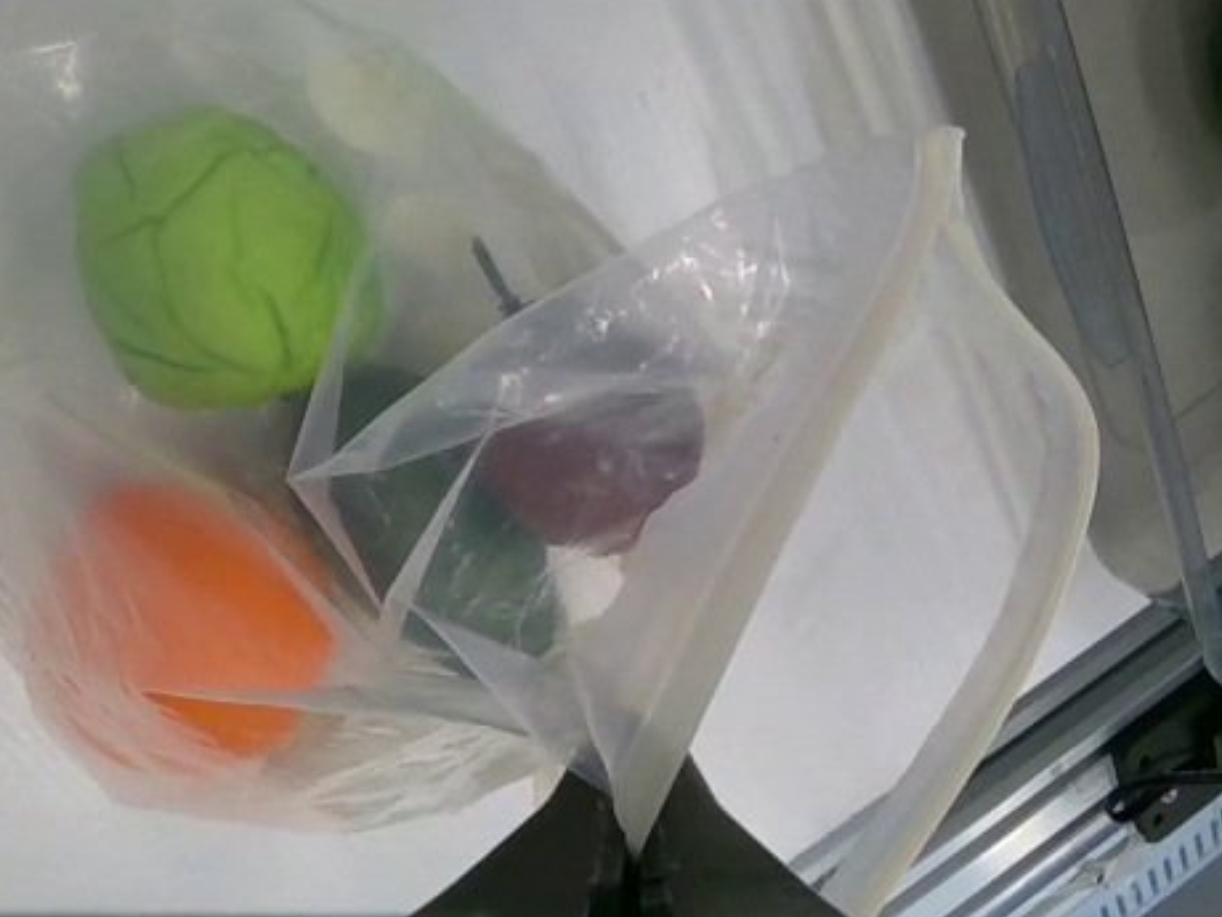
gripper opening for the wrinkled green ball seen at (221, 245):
7.3 centimeters
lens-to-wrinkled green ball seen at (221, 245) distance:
25.6 centimeters
